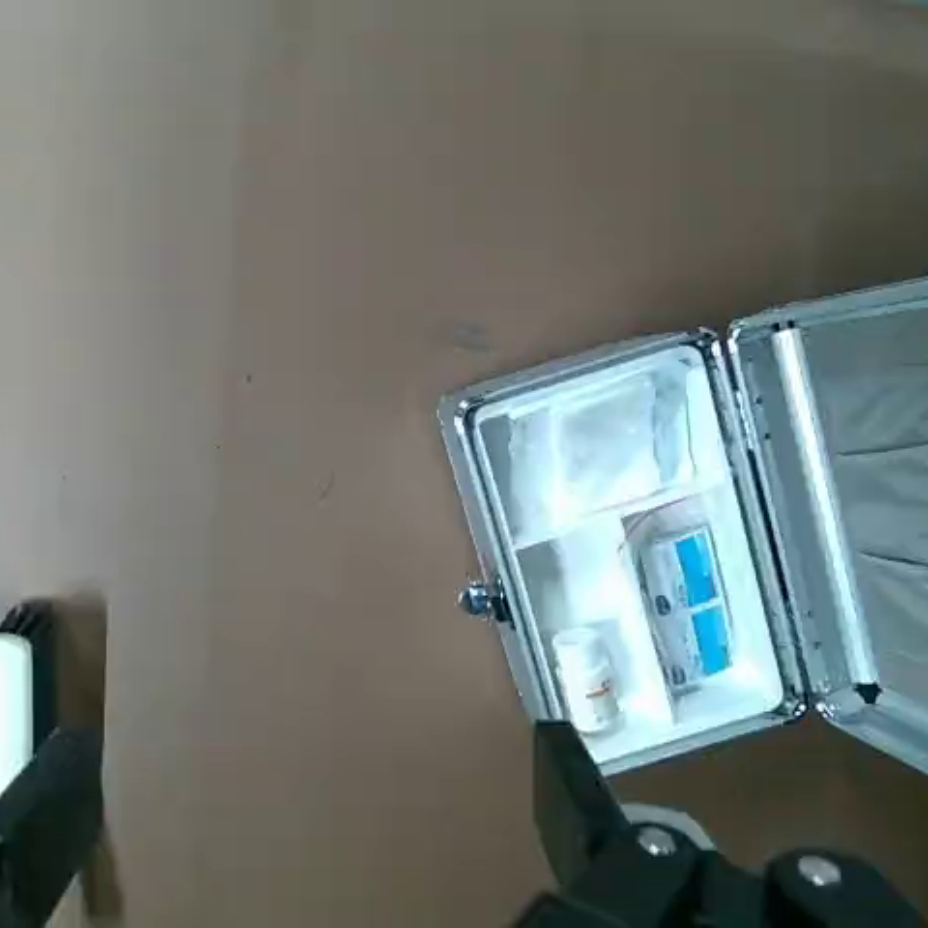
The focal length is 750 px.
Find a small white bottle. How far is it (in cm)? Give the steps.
Pixel: (586, 675)
Edges: (576, 629), (598, 731)
Size in pixels = √((598 - 576)² + (731 - 629)²) = 104 px
Actual size ≈ 6.5 cm
Depth = focal length · actual size / size in pixels = 750 · 6.5 / 104 = 46.9 cm
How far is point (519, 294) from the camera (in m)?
0.54
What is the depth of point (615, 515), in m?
0.46
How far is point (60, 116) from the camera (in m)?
0.52
